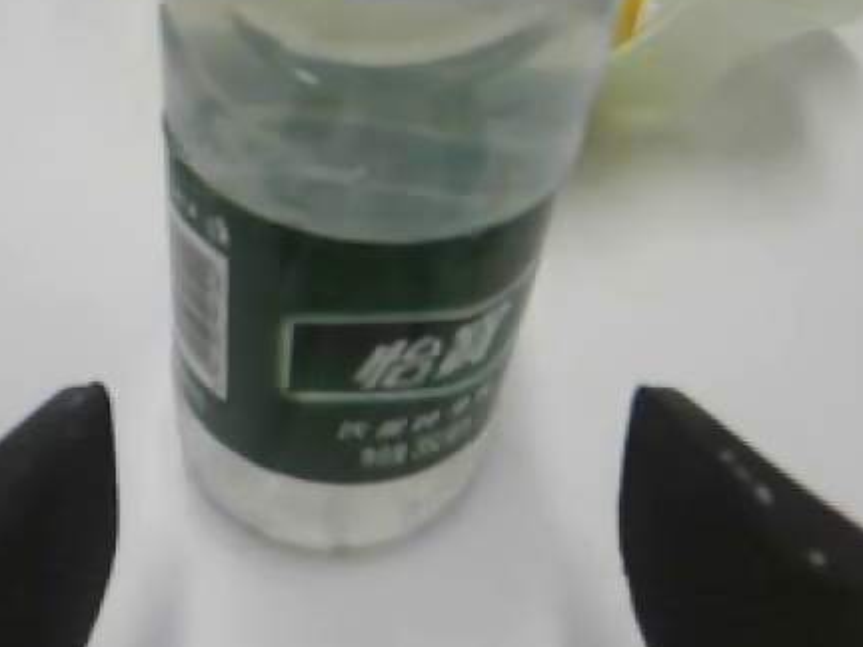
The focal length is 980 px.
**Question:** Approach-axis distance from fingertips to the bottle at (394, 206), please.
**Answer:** 12 mm.

